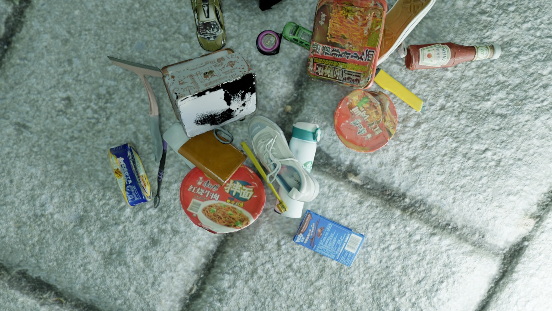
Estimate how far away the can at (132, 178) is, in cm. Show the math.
Edge pixels: (119, 145), (141, 203)
Real size parallel to the image plane ~ 14.5 cm
Apparent size = sqrt((141 - 119)**2 + (203 - 145)**2) = 62 px
Focal length ~ 400 px
Depth = focal length * real size / apparent size = 400 * 14.5 / 62 = 93.5 cm
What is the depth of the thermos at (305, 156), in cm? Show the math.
Edge pixels: (309, 122), (287, 217)
Real size parallel to the image plane ~ 23.0 cm
Apparent size = sqrt((309 - 287)**2 + (217 - 122)**2) = 98 px
Depth = focal length * real size / apparent size = 400 * 23.0 / 98 = 93.9 cm
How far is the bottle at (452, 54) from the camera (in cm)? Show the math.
Edge pixels: (404, 57), (501, 51)
Real size parallel to the image plane ~ 22.2 cm
Apparent size = sqrt((501 - 404)**2 + (57 - 51)**2) = 97 px
Depth = focal length * real size / apparent size = 400 * 22.2 / 97 = 91.5 cm
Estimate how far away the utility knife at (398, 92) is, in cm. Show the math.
Edge pixels: (375, 72), (423, 109)
Real size parallel to the image plane ~ 14.2 cm
Apparent size = sqrt((423 - 375)**2 + (109 - 72)**2) = 61 px
Depth = focal length * real size / apparent size = 400 * 14.2 / 61 = 93.1 cm
